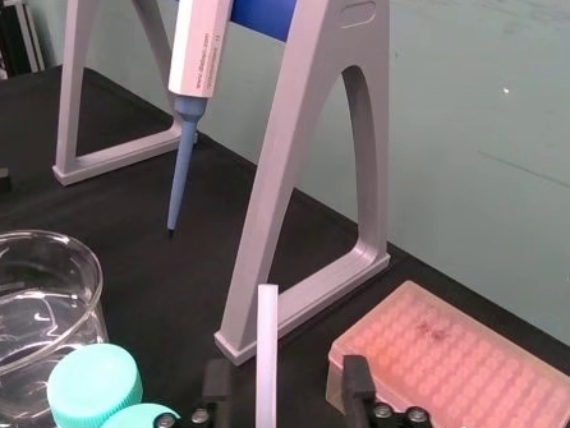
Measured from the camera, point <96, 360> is 8 inches away.
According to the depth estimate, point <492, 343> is 12 inches from the camera.
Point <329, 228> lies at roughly 19 inches from the camera.
